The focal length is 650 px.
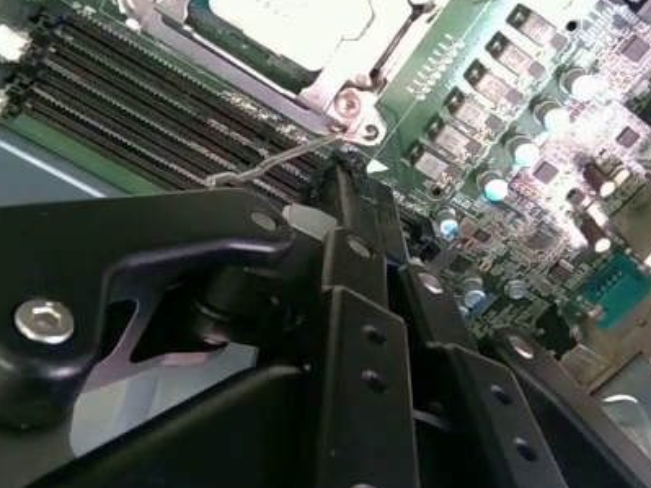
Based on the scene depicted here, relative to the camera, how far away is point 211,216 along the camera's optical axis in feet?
0.347

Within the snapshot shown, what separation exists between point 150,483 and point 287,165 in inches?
6.28

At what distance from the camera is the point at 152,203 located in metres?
0.101

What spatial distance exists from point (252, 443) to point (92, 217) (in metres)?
0.040

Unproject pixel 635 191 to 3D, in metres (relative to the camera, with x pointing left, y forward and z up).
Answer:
(-0.108, 0.227, 0.018)

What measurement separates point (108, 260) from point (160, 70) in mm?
128

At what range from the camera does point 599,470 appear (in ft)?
0.322

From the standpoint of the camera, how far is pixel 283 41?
0.624 feet

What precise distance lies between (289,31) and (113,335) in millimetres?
123

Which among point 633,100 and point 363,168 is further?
point 633,100

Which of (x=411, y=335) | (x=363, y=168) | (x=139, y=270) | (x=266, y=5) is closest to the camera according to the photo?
(x=139, y=270)

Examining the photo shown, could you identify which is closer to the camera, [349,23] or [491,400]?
[491,400]

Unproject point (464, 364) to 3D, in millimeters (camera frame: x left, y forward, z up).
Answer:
(-21, 98, -18)

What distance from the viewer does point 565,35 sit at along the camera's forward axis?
199 millimetres

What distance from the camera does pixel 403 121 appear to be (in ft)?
0.695

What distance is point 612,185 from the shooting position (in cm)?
21.3

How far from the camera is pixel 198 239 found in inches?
3.90
